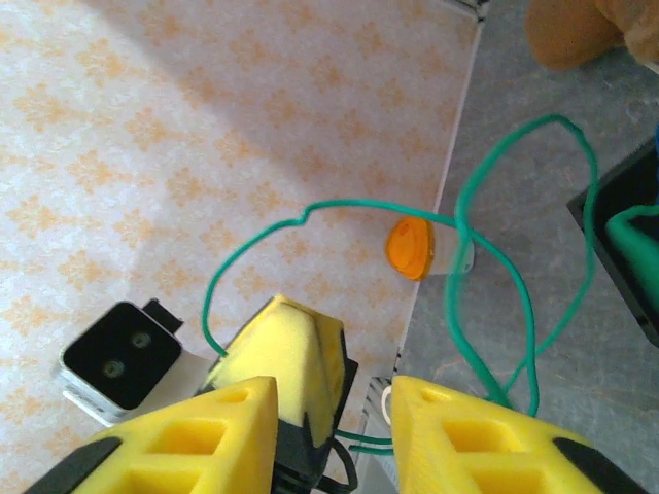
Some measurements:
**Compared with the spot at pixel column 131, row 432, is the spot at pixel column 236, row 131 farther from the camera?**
yes

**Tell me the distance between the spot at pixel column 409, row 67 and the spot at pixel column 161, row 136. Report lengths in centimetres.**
about 42 cm

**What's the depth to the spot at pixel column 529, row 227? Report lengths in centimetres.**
about 52 cm

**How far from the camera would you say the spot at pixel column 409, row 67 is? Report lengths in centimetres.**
about 69 cm

